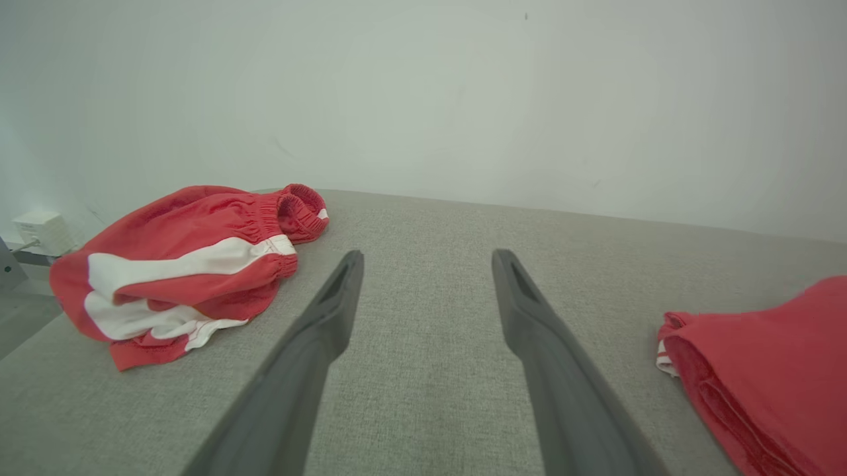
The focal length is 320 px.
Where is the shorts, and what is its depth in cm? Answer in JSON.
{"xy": [192, 258], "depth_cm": 21.1}
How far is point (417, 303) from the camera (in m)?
0.25
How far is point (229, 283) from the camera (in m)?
0.21
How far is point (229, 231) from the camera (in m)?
0.25
